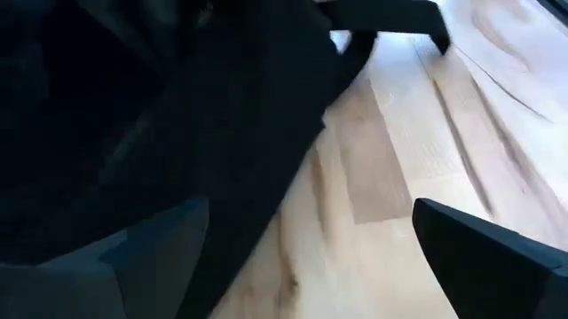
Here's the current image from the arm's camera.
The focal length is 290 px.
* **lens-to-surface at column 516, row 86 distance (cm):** 25
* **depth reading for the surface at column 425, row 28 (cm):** 25
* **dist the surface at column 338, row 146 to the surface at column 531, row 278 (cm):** 20
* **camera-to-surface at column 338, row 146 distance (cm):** 25
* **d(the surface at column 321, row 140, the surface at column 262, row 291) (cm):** 14
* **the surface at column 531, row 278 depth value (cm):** 6
